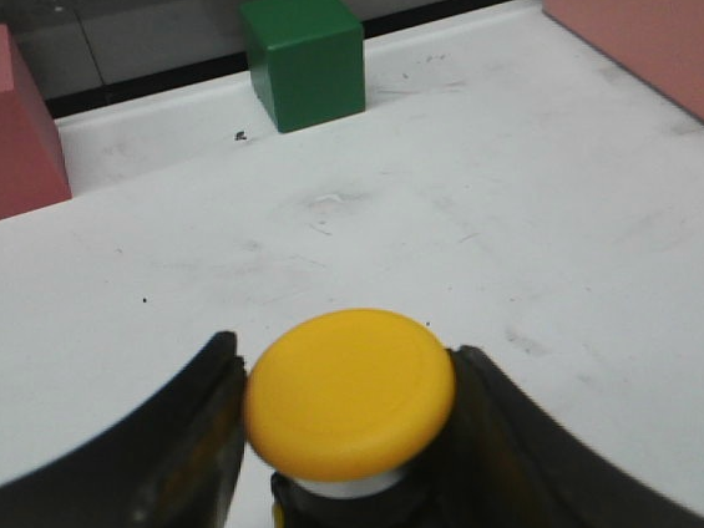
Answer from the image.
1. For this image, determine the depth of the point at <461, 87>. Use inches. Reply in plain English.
The point at <461, 87> has a depth from the camera of 13.2 in.
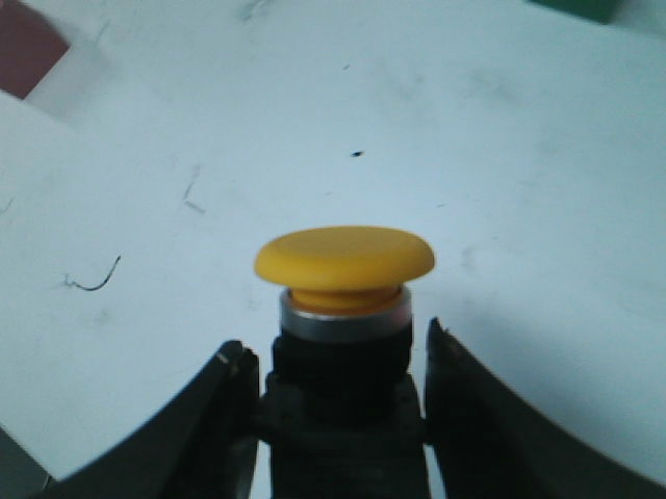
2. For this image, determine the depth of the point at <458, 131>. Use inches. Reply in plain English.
The point at <458, 131> has a depth from the camera of 11.7 in.
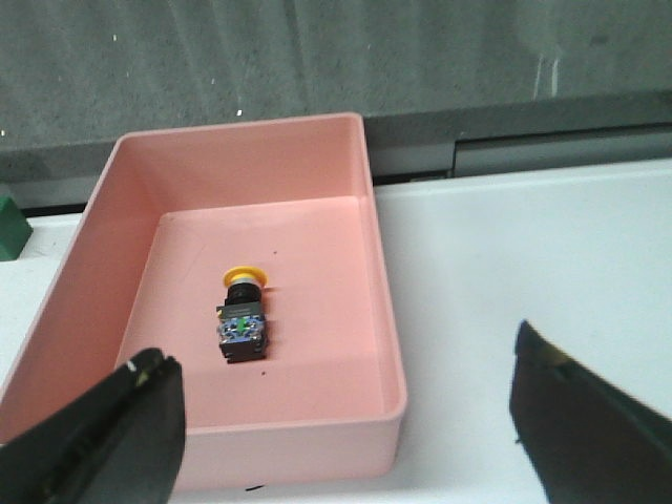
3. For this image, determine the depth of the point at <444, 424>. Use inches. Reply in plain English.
The point at <444, 424> has a depth from the camera of 15.0 in.
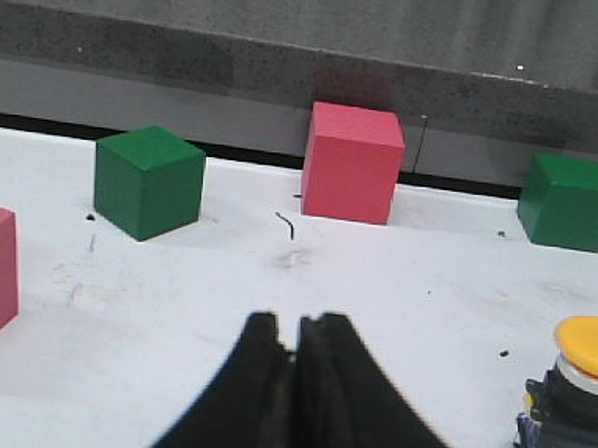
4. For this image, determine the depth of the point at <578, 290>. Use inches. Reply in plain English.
The point at <578, 290> has a depth from the camera of 19.3 in.
